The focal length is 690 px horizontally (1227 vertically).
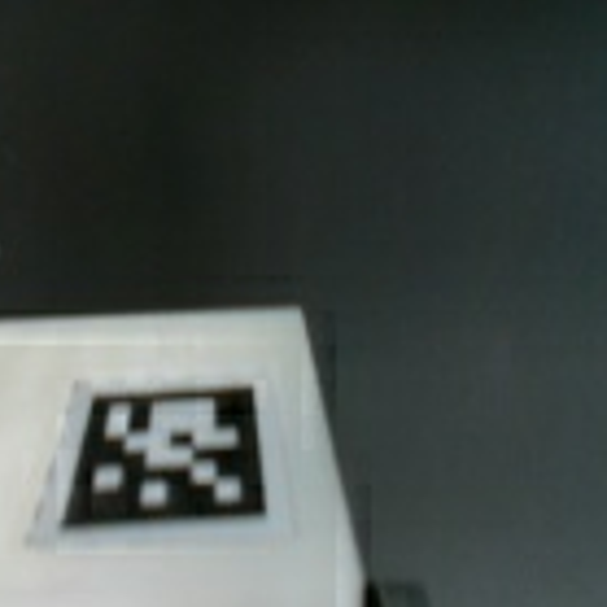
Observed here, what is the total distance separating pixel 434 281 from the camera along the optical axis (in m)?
0.151

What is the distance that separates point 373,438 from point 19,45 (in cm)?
9.3

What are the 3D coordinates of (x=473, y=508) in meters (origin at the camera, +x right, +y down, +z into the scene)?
(0.037, 0.025, 0.157)

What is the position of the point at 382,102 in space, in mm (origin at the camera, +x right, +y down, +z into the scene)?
(16, -24, 147)

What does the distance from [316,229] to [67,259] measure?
57 mm

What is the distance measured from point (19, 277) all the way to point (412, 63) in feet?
0.301

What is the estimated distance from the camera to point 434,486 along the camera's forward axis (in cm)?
15.7

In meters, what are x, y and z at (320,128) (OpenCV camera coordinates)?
(0.004, -0.021, 0.148)

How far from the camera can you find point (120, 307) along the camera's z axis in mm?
154

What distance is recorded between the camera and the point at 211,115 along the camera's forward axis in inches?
5.83

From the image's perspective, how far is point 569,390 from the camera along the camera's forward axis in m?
0.153

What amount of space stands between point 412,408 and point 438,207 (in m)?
0.025

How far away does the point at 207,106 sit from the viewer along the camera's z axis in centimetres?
14.8

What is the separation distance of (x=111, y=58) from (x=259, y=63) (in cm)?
3.3

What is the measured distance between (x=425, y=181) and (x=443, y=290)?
0.045 ft

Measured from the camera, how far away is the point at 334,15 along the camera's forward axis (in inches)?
5.69

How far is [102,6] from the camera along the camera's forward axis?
0.479 ft

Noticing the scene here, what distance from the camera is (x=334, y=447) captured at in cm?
15.6
